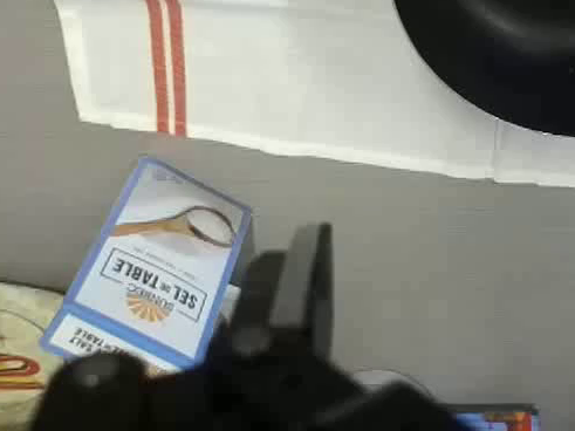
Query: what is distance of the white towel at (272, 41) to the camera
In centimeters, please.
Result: 63.9 cm from the camera.
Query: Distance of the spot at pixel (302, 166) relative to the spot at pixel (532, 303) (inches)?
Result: The distance is about 9.5 in.
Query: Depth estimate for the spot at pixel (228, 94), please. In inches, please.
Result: About 26.6 in from the camera.
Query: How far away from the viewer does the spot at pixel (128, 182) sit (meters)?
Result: It's roughly 0.719 m from the lens.
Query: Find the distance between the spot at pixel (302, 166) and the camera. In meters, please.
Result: About 0.703 m.
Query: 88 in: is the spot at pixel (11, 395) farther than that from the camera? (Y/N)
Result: N.
